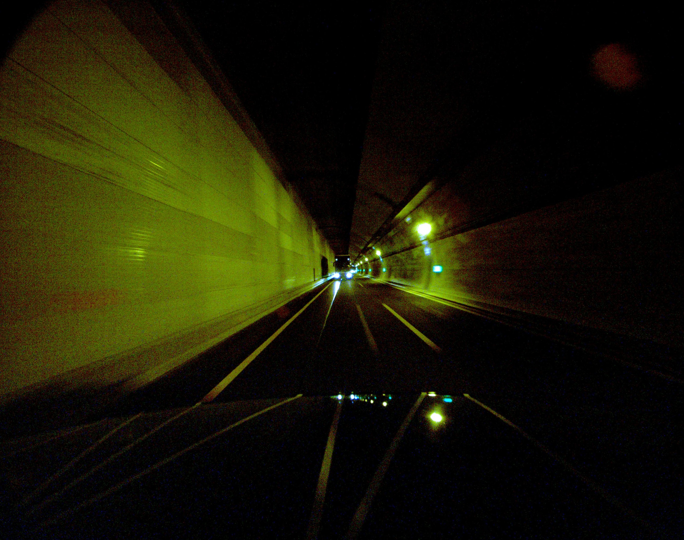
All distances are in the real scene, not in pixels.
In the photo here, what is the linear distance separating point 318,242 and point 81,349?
1280 inches

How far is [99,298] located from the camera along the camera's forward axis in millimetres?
3657

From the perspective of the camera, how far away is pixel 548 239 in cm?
658

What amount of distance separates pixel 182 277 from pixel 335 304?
7185 millimetres

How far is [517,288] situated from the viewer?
25.5ft

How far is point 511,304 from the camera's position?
25.8ft

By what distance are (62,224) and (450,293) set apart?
43.3 ft

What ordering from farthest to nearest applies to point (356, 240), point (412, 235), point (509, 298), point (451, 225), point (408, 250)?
point (356, 240)
point (408, 250)
point (412, 235)
point (451, 225)
point (509, 298)

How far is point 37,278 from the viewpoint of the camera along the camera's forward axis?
116 inches

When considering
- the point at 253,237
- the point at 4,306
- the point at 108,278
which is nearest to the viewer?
the point at 4,306

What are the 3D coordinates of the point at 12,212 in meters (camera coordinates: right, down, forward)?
(-3.79, -0.69, 2.75)

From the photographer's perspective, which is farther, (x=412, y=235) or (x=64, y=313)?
(x=412, y=235)

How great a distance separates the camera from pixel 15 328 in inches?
107

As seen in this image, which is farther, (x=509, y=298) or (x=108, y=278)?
(x=509, y=298)

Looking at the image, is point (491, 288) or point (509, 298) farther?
point (491, 288)

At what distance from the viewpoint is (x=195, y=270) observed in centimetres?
602

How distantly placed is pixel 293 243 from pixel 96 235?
14.5 meters

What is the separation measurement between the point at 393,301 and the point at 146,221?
390 inches

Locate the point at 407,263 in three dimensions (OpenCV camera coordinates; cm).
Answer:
(582, -82, 2184)

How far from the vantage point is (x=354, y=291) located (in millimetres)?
18169

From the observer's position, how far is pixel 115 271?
156 inches

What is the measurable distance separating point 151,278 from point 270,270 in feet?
24.6

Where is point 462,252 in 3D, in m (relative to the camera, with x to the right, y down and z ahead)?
(5.68, -0.98, 11.42)
